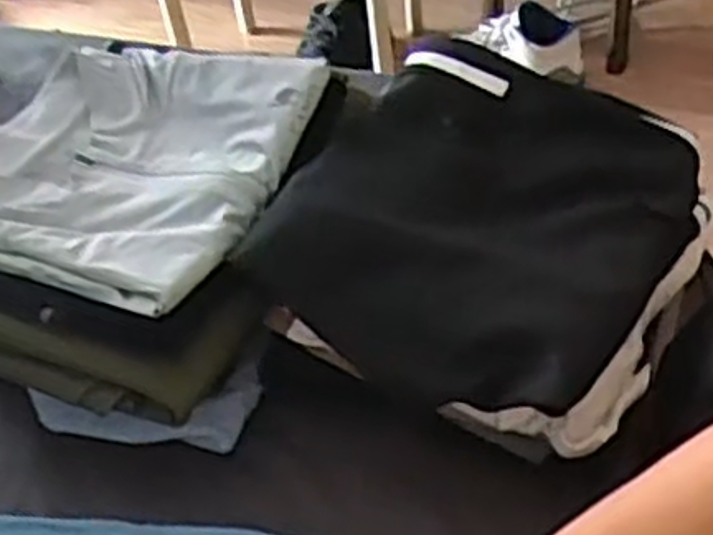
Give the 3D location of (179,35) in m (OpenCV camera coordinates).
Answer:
(-0.264, -0.346, 1.632)

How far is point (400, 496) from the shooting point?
718 millimetres

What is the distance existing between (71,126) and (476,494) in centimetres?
43.2

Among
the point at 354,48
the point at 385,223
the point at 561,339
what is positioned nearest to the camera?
the point at 561,339

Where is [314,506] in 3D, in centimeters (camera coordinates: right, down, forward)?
(-2.8, 15.9, 72.3)

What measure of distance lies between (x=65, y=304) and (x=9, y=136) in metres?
0.199

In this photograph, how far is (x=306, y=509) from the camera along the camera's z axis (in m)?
0.724

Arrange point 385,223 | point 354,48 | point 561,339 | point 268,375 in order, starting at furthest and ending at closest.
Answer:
1. point 354,48
2. point 268,375
3. point 385,223
4. point 561,339

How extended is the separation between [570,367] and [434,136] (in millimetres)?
231

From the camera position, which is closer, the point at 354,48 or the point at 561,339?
the point at 561,339

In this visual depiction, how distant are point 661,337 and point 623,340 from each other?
0.082 metres

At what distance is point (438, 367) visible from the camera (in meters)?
0.660

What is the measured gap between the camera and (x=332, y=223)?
0.723 m

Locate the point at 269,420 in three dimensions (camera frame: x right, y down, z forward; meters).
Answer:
(-0.063, 0.111, 0.788)

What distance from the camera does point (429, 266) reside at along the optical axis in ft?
2.312

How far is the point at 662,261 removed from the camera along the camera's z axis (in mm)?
710

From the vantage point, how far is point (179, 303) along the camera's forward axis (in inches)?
27.31

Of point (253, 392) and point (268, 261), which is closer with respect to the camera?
point (268, 261)

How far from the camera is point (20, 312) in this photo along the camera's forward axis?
73.6 cm

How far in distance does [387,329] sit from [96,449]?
10.25 inches

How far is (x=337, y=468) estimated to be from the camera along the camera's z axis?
742 mm

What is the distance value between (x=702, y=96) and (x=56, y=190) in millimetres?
1252

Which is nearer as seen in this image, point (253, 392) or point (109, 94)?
point (253, 392)
